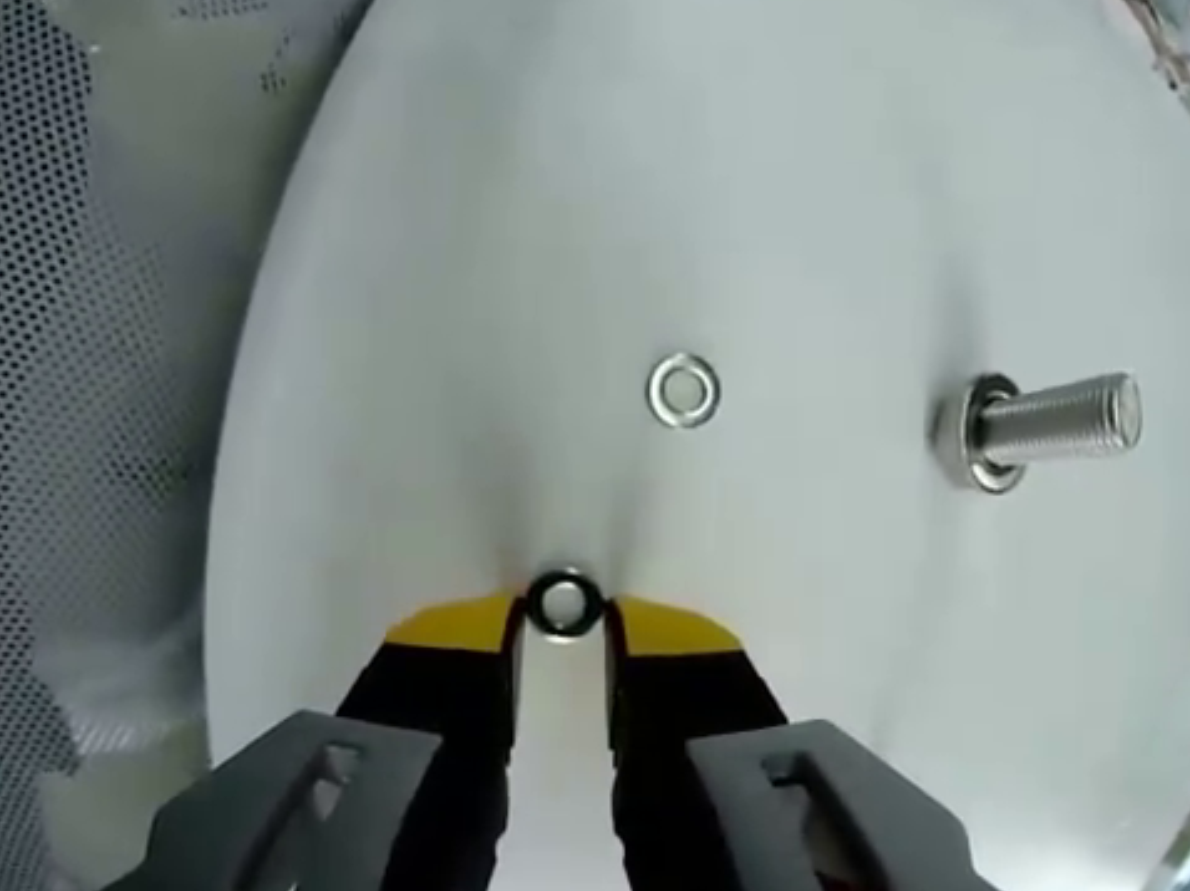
the washer width across: 1.9 cm
the washer z-depth: 13.2 cm
